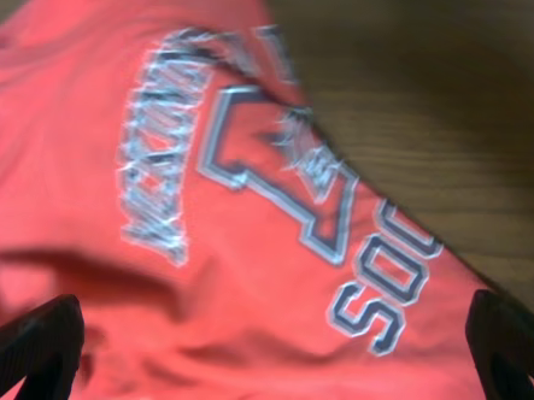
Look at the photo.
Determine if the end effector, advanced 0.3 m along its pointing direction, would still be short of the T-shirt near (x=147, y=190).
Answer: no
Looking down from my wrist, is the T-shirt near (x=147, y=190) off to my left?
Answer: yes
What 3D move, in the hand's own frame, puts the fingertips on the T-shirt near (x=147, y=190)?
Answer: left by 0.082 m, down by 0.041 m, forward by 0.158 m
